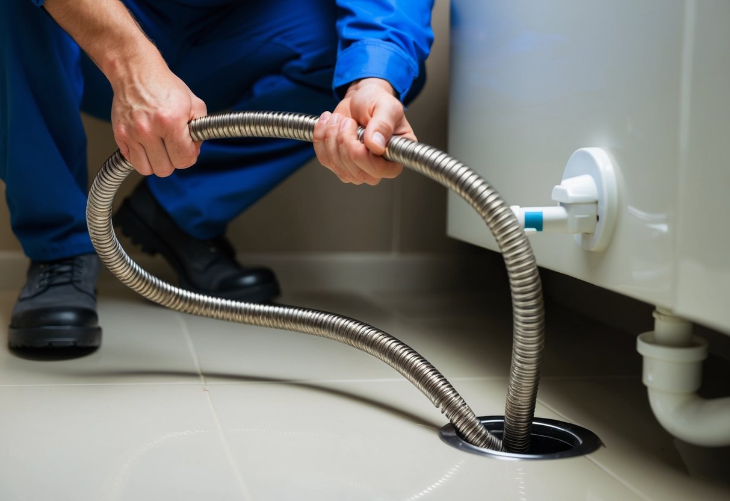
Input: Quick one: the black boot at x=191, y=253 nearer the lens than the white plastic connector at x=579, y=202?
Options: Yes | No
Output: No
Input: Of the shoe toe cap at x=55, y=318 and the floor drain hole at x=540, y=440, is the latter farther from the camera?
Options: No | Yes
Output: No
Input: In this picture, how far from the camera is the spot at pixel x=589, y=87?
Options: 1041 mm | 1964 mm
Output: 1041 mm
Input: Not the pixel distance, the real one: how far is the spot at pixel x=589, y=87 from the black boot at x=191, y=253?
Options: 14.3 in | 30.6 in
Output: 30.6 in
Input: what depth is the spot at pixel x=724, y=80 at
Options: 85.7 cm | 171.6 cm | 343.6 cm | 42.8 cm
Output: 85.7 cm
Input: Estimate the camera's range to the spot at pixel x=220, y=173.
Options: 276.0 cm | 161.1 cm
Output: 161.1 cm
